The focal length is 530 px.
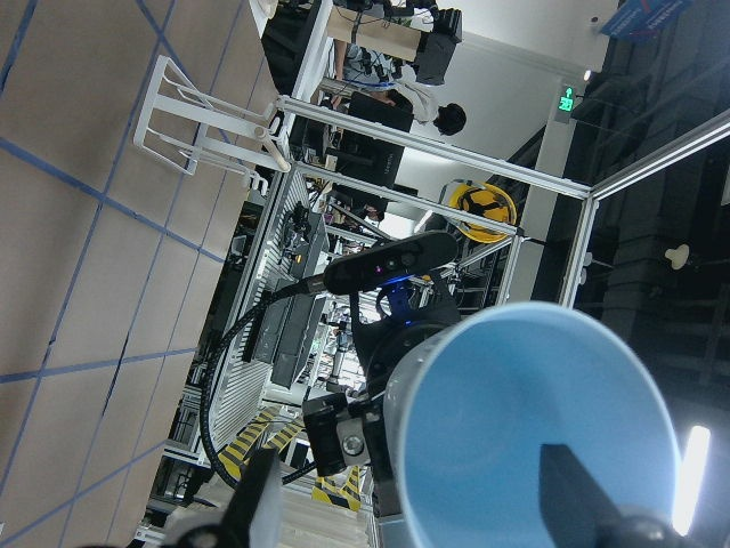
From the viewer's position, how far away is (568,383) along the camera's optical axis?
0.233 metres

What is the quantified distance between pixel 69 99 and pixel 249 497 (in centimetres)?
59.5

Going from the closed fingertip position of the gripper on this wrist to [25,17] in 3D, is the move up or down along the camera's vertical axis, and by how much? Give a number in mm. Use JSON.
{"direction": "up", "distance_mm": 292}

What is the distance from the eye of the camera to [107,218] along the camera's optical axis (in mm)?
736

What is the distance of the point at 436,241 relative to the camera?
361 mm

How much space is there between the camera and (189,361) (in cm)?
136.0

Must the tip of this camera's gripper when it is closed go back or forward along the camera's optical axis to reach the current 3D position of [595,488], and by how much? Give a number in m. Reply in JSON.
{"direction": "back", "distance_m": 0.038}

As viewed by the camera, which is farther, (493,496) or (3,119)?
(3,119)

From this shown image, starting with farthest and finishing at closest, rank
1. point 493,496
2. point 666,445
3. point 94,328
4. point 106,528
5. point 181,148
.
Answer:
point 106,528 → point 181,148 → point 94,328 → point 493,496 → point 666,445

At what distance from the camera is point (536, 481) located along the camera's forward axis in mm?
234

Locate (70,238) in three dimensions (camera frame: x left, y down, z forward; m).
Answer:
(0.371, -0.047, 0.658)

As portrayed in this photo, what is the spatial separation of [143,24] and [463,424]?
2.180 feet

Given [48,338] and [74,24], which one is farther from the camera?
[48,338]

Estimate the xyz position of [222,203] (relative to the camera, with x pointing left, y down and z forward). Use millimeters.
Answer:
(341, -170, 1244)

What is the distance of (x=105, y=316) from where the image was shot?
2.679ft

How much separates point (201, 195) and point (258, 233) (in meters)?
0.829

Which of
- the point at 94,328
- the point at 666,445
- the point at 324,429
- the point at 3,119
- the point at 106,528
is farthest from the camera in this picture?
the point at 106,528

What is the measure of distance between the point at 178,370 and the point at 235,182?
479mm

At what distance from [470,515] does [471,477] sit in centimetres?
1.8

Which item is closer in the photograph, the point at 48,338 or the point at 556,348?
the point at 556,348

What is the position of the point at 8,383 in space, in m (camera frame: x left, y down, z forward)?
(0.421, 0.125, 0.617)

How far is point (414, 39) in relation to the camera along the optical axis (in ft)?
7.492

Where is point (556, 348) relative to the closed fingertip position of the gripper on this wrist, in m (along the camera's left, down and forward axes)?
(-0.069, -0.026, 0.069)

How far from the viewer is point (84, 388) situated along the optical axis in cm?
81.8

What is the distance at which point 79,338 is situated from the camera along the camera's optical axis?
75.6 centimetres

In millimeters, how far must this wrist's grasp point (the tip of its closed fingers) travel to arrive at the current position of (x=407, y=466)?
95

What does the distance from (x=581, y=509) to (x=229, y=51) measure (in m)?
1.050
